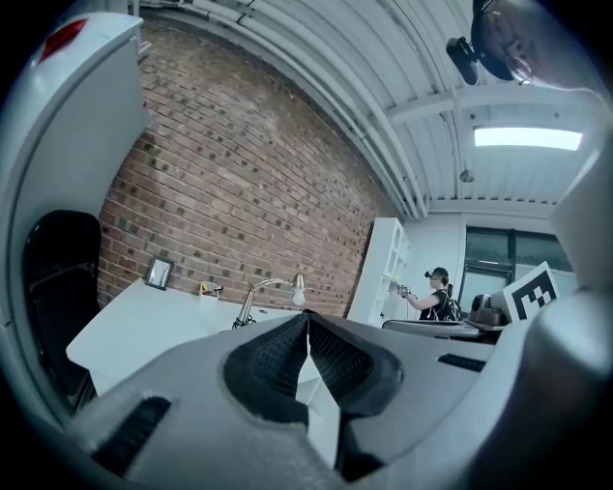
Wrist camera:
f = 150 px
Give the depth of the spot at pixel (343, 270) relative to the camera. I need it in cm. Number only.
147.3
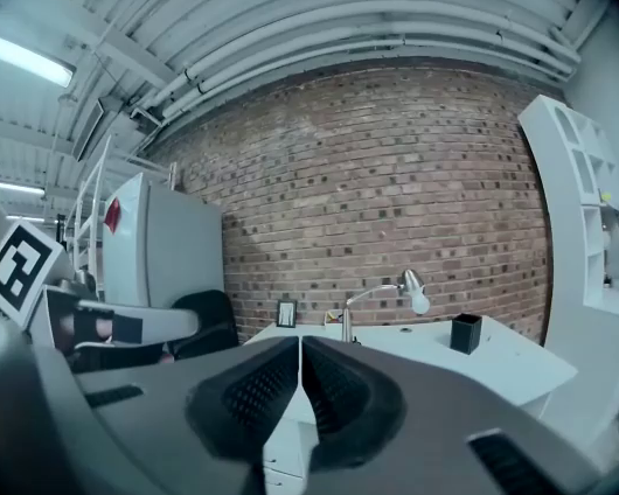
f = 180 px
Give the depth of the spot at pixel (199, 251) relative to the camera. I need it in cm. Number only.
84.6
